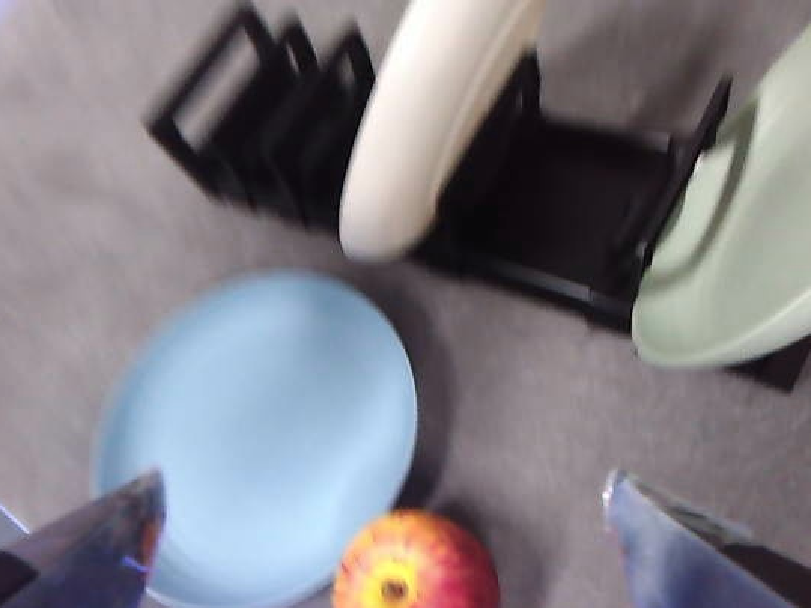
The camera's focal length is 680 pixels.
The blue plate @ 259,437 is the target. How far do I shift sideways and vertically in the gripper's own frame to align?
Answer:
0.077 m to the left, 0.117 m down
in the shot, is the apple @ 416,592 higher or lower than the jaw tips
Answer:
Lower
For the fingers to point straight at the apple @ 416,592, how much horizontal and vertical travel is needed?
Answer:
0.012 m to the right, 0.126 m down
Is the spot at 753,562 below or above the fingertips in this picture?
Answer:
Below
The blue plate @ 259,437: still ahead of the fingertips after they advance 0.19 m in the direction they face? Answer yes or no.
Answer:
Yes
